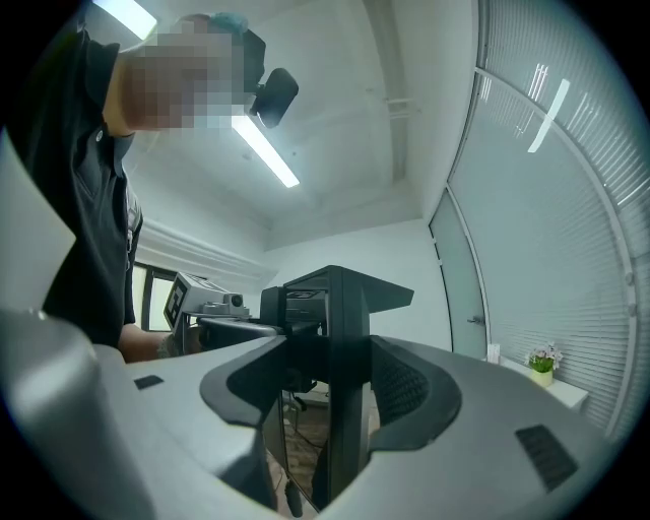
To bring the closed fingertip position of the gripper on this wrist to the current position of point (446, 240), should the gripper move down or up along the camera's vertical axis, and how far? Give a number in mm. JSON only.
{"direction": "up", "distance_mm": 280}

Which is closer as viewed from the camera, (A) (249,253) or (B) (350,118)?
(B) (350,118)

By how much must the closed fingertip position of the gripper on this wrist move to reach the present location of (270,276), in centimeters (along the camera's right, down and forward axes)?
(-115.5, 32.3, 294.1)

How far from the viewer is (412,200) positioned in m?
2.431

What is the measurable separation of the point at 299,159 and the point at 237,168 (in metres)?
1.034

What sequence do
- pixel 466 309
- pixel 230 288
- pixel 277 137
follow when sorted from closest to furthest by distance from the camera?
pixel 466 309, pixel 277 137, pixel 230 288

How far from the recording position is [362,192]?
2852 mm

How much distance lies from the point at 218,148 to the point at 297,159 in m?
1.231

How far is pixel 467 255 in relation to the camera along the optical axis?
116.3cm

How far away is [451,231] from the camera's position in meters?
1.432

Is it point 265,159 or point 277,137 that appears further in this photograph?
point 277,137

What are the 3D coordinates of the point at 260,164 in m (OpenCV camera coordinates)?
(-1.057, -1.507, 2.106)

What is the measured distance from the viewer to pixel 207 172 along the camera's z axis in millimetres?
2009

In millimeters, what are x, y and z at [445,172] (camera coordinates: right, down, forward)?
(1191, -871, 1196)

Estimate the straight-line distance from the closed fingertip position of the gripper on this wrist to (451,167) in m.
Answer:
1.760

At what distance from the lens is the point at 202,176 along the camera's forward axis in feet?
6.562

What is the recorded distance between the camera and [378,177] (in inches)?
104.99

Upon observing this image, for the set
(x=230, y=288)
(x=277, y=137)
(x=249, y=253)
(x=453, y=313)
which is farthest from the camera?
(x=249, y=253)

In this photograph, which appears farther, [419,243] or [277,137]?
[419,243]

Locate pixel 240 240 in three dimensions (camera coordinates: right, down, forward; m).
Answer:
(-1.685, -0.358, 2.739)

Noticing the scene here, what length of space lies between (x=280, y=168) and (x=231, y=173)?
4.309 feet

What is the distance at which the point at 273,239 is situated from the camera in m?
3.351

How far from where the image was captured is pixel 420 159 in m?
1.678

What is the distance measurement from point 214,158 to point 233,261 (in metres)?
1.667

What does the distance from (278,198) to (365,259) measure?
6.748 feet

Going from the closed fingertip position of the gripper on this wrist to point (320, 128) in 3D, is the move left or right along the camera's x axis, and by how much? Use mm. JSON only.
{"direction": "left", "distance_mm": 83}

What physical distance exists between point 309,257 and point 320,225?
0.671m
